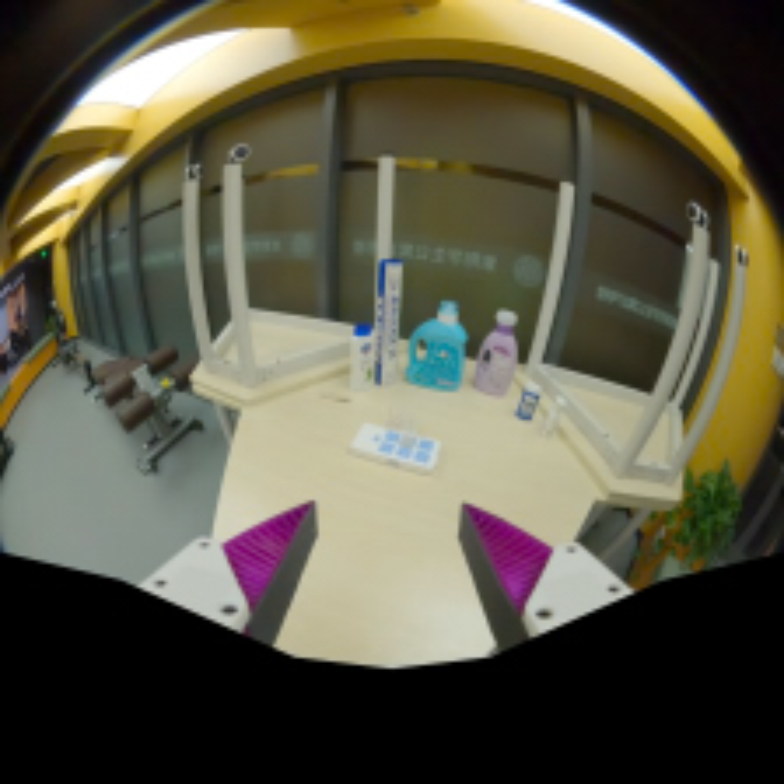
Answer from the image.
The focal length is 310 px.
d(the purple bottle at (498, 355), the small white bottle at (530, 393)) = 16cm
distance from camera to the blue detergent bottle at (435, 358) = 93cm
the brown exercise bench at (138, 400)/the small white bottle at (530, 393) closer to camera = the small white bottle
